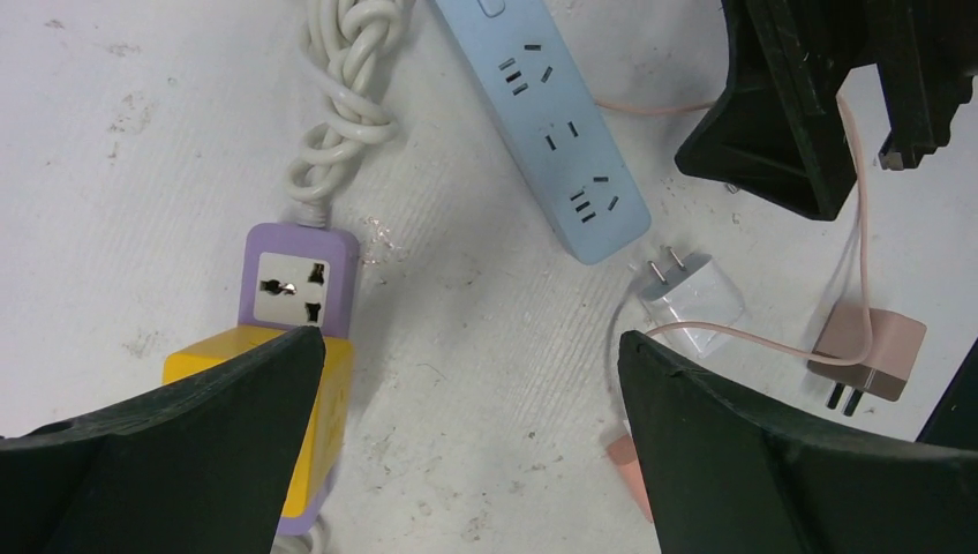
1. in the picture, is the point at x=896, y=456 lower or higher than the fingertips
lower
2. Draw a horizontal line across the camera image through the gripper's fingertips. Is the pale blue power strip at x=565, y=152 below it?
no
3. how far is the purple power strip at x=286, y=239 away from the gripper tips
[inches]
~5.3 inches
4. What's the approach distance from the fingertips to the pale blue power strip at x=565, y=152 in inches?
~4.8 inches
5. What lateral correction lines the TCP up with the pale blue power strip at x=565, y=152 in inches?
right: 1.7 inches
